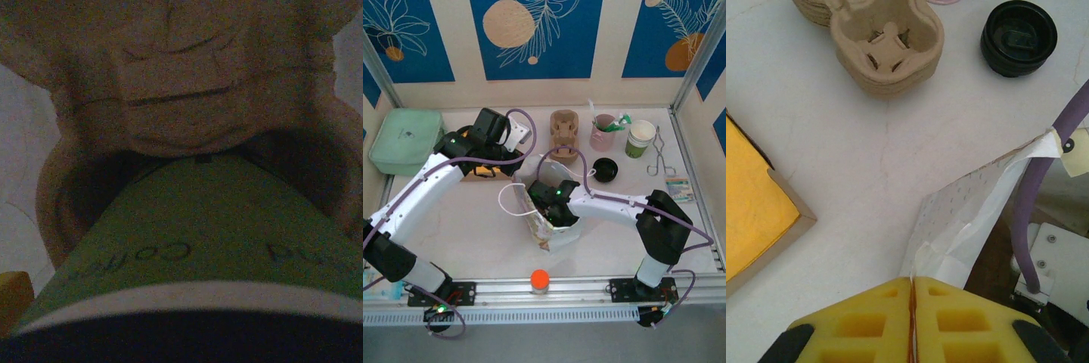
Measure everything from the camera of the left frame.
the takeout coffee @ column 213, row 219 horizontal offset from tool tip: right: 0.7 centimetres
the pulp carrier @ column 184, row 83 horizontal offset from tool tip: right: 0.1 centimetres
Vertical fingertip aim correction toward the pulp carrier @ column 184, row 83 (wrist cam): up
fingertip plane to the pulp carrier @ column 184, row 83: 1.4 centimetres
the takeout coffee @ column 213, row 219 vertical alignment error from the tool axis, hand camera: up: 3.8 centimetres
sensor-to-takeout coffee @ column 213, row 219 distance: 6.1 centimetres
